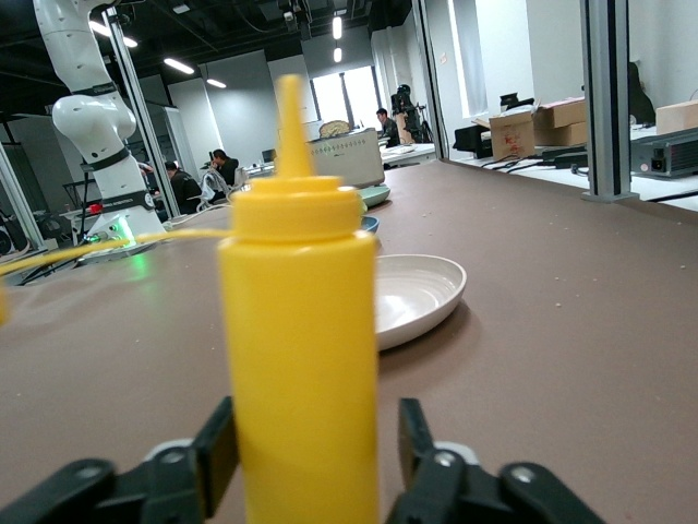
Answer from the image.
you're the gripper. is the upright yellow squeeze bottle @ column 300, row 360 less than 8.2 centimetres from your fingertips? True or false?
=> True
